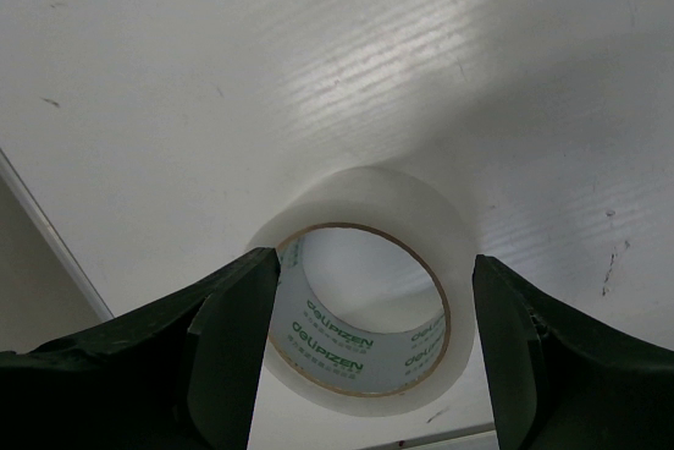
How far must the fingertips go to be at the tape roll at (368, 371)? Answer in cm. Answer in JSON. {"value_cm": 8.6}
